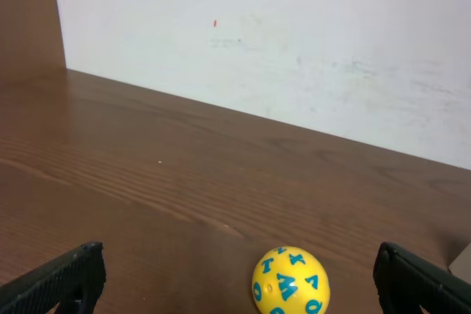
The lateral and vertical move bringing the gripper in line with the ball is 4.2 centimeters to the right and 10.6 centimeters down.
The axial distance from the jaws to the ball is 7.9 centimeters.
